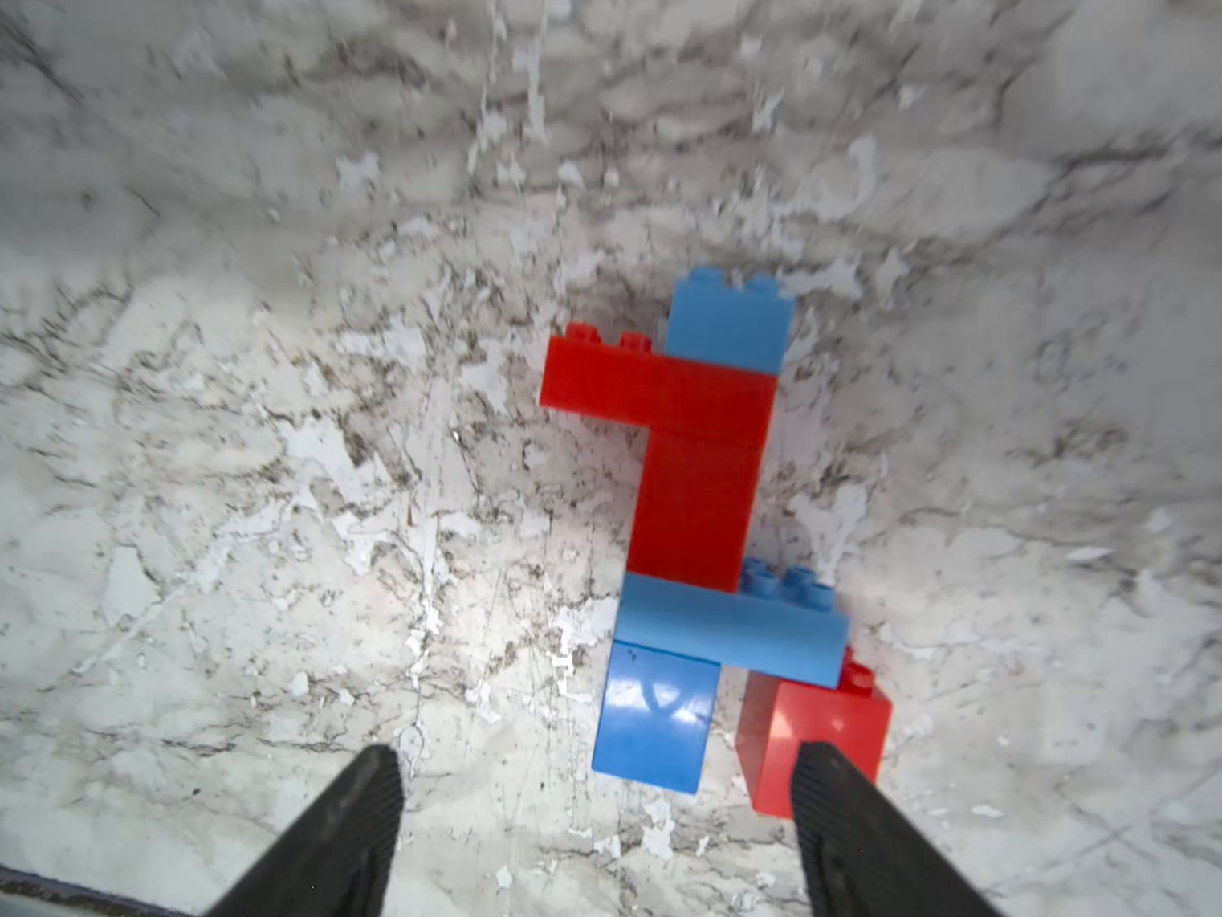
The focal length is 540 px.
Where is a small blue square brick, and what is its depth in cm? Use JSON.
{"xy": [661, 687], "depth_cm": 13.9}
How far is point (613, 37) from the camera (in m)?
0.17
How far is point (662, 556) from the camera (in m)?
0.15
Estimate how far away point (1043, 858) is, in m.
0.18
